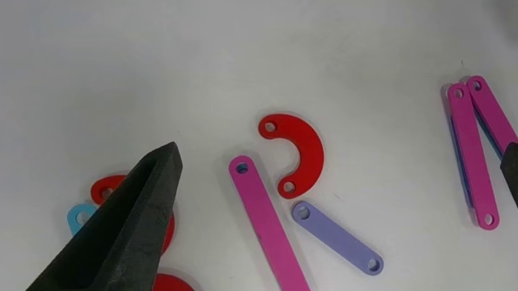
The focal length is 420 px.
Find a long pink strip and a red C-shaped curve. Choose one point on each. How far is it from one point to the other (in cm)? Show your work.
Long pink strip: at (469, 145), depth: about 35.9 cm
Red C-shaped curve: at (280, 126), depth: about 33.5 cm
Gap in the image plane: about 16.2 cm
Depth gap = 35.9 - 33.5 = 2.4 cm
Total distance = sqrt(gap in the image plane^2 + depth gap^2) = sqrt(16.2^2 + 2.4^2) = 16.4 cm
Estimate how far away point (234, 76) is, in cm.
33.6
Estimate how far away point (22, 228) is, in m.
0.29
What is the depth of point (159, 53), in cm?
32.6
